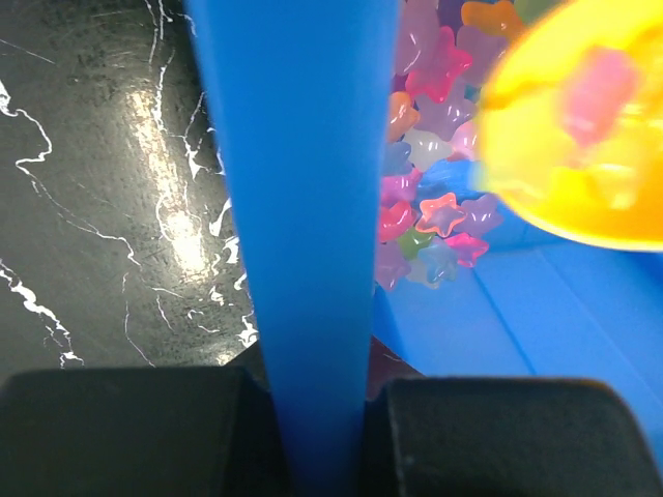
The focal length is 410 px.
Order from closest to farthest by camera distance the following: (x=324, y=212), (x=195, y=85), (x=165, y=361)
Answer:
(x=324, y=212) < (x=195, y=85) < (x=165, y=361)

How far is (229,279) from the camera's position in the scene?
0.764ft

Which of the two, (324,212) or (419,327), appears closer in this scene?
(324,212)

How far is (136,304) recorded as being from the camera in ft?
0.736

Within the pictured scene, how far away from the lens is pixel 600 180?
8.5cm

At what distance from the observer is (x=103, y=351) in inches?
9.15

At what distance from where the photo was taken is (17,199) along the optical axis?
7.19 inches

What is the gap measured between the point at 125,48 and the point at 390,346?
164mm

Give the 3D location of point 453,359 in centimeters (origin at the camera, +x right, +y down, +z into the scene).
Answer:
(4.6, 4.1, 15.4)

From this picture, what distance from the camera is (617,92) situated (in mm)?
77

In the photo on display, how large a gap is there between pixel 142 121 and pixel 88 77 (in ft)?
0.085

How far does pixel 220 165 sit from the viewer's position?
0.201 meters

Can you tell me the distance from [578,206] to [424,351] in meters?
0.087

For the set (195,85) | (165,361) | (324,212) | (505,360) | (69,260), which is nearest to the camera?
(324,212)

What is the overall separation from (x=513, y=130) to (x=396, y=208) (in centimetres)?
8.0

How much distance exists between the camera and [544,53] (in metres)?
0.073

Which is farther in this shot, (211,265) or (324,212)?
(211,265)

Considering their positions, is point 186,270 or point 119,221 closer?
point 119,221

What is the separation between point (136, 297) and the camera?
0.222 m

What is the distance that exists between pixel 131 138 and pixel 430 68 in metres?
0.135

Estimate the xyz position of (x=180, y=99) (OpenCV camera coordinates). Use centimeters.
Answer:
(-6.9, -6.9, 18.2)

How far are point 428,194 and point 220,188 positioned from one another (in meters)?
0.107

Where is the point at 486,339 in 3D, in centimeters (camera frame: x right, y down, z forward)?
(6.1, 3.4, 16.0)
